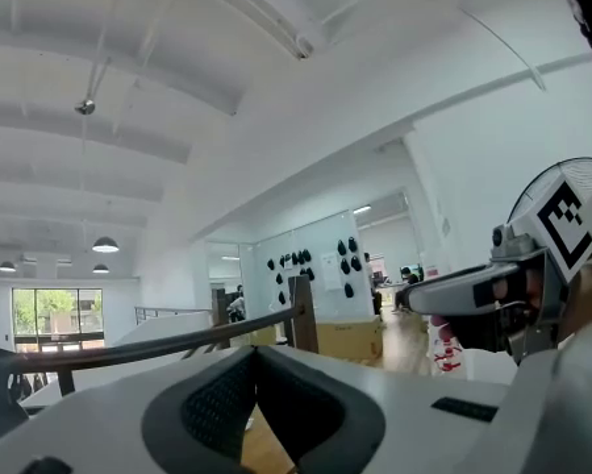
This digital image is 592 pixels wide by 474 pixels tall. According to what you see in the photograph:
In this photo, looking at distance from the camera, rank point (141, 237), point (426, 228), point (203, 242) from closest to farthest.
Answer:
point (426, 228)
point (203, 242)
point (141, 237)

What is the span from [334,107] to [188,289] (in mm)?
3406

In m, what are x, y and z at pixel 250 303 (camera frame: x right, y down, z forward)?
(-0.965, 1.469, 4.131)

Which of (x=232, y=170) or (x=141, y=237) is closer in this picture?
(x=232, y=170)

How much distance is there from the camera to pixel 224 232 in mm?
4046

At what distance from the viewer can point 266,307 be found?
167.59 inches

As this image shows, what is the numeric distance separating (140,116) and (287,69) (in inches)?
80.65

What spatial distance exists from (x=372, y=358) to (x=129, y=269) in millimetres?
6424

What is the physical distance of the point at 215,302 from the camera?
235.6 centimetres

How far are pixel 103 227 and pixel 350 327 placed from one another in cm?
599.3

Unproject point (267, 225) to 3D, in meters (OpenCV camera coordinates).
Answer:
(-0.626, -0.257, 4.434)

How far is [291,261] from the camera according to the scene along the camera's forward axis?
3978 mm

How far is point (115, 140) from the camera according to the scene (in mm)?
2066

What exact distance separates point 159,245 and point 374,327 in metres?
4.332

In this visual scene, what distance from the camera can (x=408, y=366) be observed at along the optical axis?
2.009 m

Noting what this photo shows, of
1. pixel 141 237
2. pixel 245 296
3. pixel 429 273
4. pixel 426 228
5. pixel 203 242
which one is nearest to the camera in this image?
pixel 429 273

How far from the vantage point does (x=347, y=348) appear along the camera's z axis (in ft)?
8.866

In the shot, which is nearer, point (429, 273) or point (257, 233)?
point (429, 273)

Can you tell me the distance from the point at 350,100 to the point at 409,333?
3675mm

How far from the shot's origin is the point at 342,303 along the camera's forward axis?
10.883 ft

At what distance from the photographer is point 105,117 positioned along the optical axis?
1733 millimetres

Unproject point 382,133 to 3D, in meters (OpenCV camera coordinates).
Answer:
(0.640, -0.738, 1.354)

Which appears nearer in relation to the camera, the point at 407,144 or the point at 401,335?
the point at 407,144
